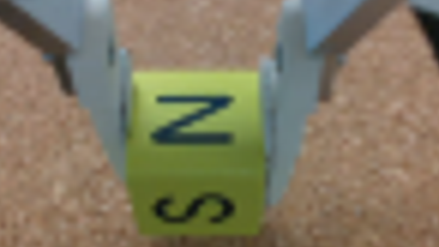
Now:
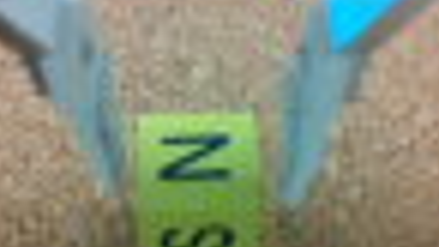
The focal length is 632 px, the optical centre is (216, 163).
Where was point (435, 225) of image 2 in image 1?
[367, 185]
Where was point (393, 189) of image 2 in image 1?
[327, 160]
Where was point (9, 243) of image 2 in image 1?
out of view
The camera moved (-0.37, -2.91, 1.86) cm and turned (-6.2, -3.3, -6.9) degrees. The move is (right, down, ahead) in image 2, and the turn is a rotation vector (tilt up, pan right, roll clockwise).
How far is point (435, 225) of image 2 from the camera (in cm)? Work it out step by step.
In image 1: (367, 185)
Lens distortion: small
With the camera's turn undone = (367, 185) rotated by (6.2, 3.3, 6.9) degrees = (406, 137)
Parallax in y = 137 − 225 = -88 px
Pixels from centre = 137 − 163 = -26 px
Depth = (focal length × move down − pixels from centre × move ahead) / parallax = (632 × (-2.91) − (-26) × 1.86) / (-88) = (-1839.12 − (-48.36)) / (-88) = -1790.76 / (-88) = 20.3 cm
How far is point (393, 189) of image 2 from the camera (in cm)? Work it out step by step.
In image 1: (327, 160)
Lens distortion: small
With the camera's turn undone = (327, 160) rotated by (6.2, 3.3, 6.9) degrees = (369, 107)
Parallax in y = 107 − 189 = -82 px
Pixels from centre = 107 − 163 = -56 px
Depth = (focal length × move down − pixels from centre × move ahead) / parallax = (632 × (-2.91) − (-56) × 1.86) / (-82) = (-1839.12 − (-104.16)) / (-82) = -1734.96 / (-82) = 21.2 cm
